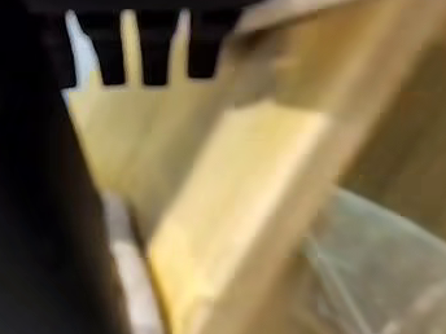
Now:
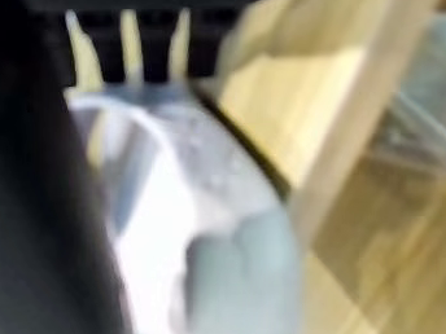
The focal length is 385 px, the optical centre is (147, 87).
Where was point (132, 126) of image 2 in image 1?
hidden
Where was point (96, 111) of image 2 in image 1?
hidden
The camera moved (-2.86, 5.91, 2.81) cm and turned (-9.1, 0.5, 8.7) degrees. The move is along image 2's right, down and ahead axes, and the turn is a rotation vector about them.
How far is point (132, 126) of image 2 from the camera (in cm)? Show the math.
Match in image 1: hidden, so can't triangulate
Estimated depth ≈ 14.6 cm
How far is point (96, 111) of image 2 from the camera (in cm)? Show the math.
Match in image 1: hidden, so can't triangulate
Estimated depth ≈ 14.2 cm
